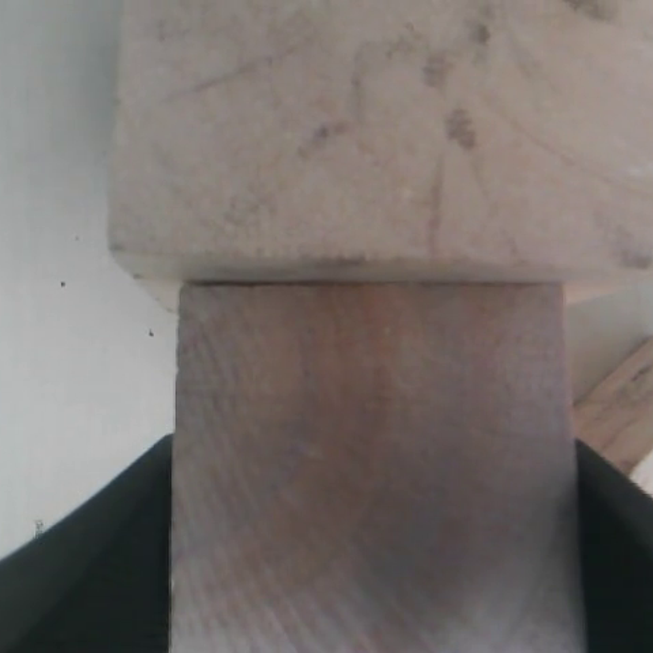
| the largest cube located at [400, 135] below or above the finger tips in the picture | Above. |
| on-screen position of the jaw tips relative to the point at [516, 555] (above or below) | Above. |
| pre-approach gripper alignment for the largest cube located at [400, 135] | Right 0.2 in; up 2.4 in. |
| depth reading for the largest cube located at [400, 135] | 3.7 in. |
